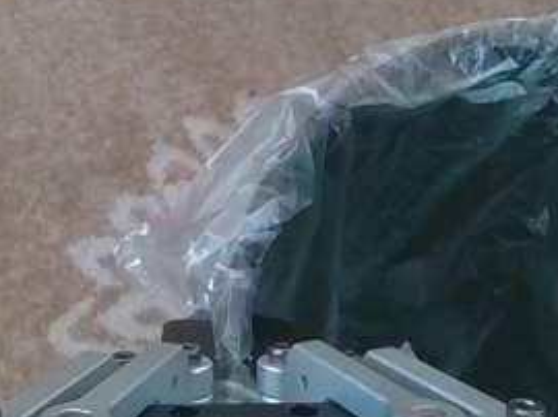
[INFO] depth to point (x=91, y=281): 507 mm
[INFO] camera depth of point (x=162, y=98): 609 mm
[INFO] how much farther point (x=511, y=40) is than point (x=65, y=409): 95 mm
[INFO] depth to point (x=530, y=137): 244 mm
